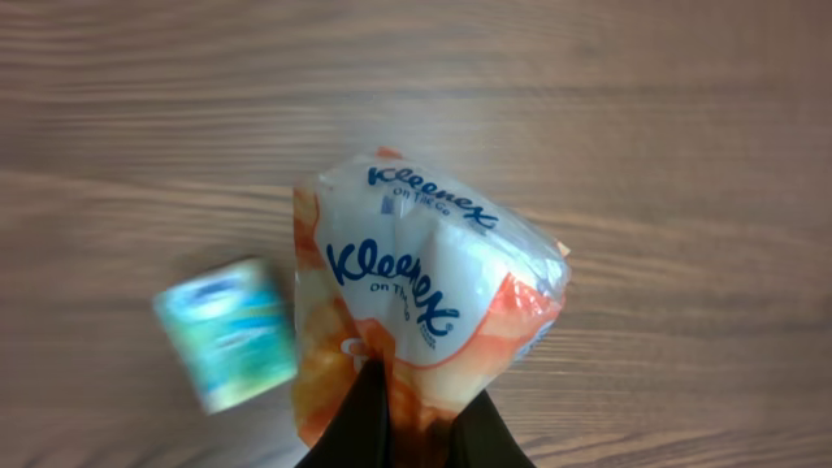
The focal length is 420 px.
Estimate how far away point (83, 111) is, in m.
0.246
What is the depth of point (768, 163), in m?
0.337
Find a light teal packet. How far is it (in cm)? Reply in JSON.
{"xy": [221, 311], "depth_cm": 23.6}
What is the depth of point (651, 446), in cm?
32.3
